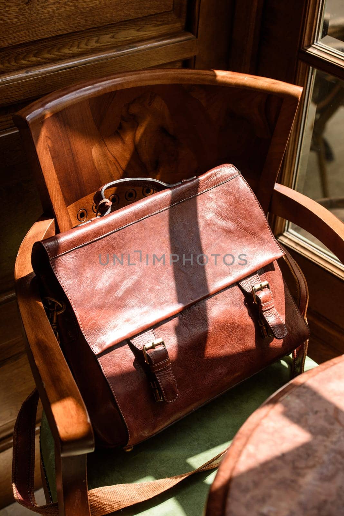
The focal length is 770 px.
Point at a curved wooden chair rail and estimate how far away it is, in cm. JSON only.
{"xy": [155, 133], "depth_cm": 138.5}
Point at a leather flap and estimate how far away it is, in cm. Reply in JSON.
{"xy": [158, 255], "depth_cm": 124.9}
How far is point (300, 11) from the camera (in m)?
1.469
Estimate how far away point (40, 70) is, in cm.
139.0
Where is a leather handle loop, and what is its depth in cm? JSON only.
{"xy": [131, 183], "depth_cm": 130.1}
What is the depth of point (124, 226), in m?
1.237
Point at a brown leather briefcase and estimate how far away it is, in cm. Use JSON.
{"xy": [170, 301], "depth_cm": 122.9}
